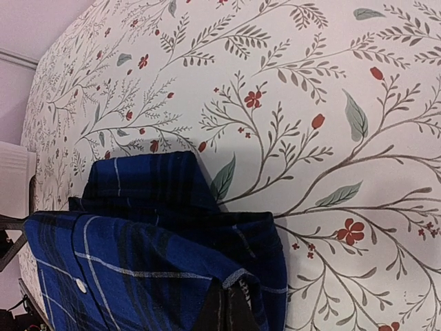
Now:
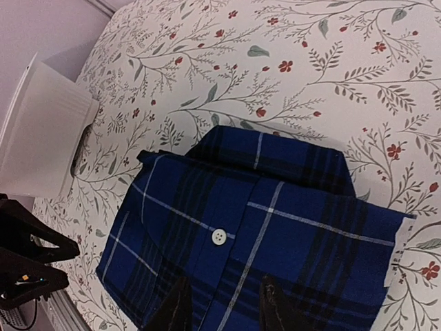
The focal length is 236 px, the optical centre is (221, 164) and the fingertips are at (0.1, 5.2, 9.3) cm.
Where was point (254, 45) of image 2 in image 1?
[121, 53]
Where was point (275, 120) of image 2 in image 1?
[139, 118]
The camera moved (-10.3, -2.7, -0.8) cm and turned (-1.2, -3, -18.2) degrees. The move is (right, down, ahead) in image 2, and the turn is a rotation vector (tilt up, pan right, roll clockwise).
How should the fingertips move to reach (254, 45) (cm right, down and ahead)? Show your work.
Same point in image 1: (121, 53)
Lens distortion: too large to triangulate
Depth by eye ~ 26.3 cm
Right of the camera ~ 4.0 cm
Down from the camera ~ -14.7 cm
Offset = (right, down, depth) - fingertips = (4.0, -14.7, 26.3) - (0.1, 5.2, 9.3) = (3.9, -19.9, 17.0) cm
Between the fingers? no
